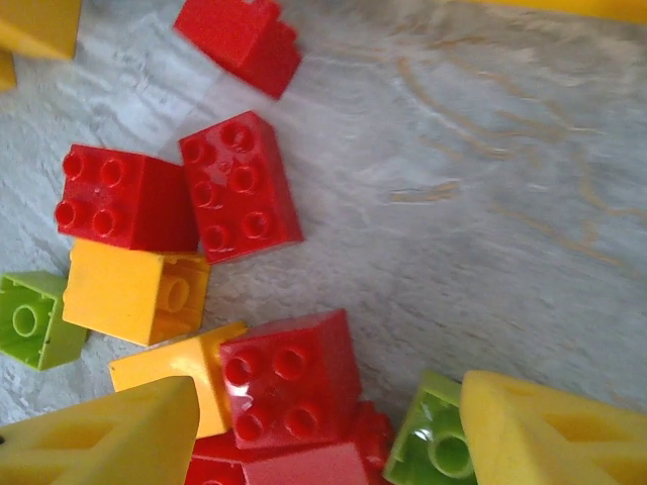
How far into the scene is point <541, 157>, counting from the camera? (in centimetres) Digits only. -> 12.9
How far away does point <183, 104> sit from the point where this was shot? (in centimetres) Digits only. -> 16.6
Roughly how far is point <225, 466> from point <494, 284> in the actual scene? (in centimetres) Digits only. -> 11.1
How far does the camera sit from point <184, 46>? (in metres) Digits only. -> 0.166
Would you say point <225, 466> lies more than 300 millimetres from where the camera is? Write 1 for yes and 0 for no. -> 0
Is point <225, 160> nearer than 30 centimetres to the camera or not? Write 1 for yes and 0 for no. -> 1
